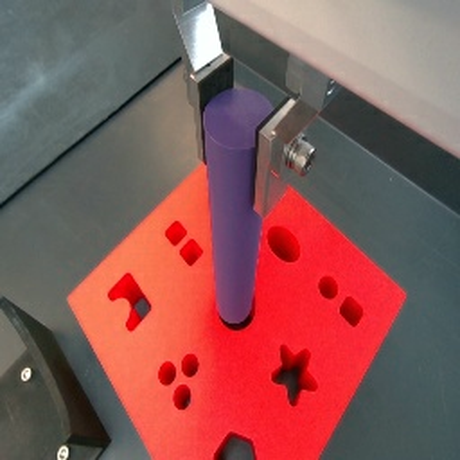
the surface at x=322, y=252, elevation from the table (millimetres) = 50
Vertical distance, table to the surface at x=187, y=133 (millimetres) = 0
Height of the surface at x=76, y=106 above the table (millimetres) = 26
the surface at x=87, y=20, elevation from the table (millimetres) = 78
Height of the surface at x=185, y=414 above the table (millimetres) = 50
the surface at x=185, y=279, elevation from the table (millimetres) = 49
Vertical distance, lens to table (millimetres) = 299
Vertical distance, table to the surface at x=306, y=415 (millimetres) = 50
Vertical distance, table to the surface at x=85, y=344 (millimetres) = 0
